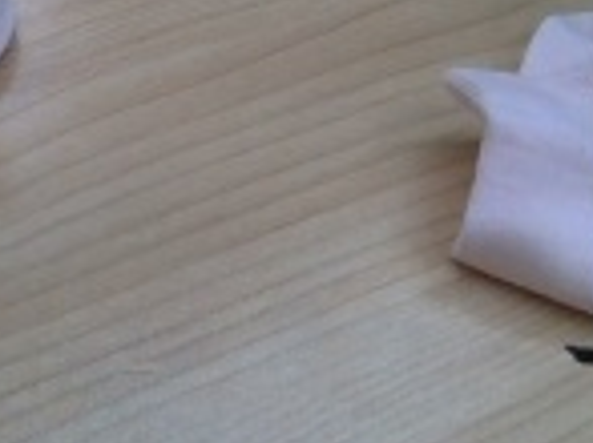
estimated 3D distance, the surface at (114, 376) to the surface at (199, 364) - 15 millimetres
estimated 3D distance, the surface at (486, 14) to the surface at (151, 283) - 129 millimetres
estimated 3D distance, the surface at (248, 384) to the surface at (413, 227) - 53 millimetres
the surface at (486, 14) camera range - 245 millimetres
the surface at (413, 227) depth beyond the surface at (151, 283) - 25 millimetres
